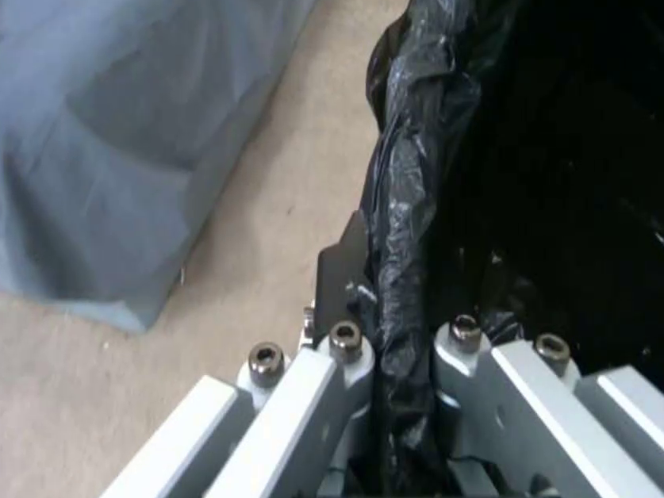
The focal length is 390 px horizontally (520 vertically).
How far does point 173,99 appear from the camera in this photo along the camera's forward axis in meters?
0.454

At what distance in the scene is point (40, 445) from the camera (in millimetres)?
489

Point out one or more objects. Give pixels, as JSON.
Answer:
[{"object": "bunched liner", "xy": [407, 217]}]

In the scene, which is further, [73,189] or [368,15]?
[368,15]

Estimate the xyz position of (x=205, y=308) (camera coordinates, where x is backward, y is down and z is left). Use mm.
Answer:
(-547, 63, 178)

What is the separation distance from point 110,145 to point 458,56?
36.0cm

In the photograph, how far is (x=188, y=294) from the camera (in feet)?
1.864

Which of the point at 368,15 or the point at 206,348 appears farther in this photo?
the point at 368,15

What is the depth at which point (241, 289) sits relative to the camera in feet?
1.810

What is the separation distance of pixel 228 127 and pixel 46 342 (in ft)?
1.188

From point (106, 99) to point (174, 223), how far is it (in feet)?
0.357

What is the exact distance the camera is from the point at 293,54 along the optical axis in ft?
2.731

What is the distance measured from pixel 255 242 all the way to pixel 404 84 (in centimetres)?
50.0

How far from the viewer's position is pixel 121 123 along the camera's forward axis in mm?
387

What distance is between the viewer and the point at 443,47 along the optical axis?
0.366ft

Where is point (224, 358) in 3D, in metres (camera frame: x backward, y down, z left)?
(-0.500, 0.105, 0.137)

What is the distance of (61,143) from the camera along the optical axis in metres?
0.341

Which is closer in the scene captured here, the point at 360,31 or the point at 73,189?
the point at 73,189
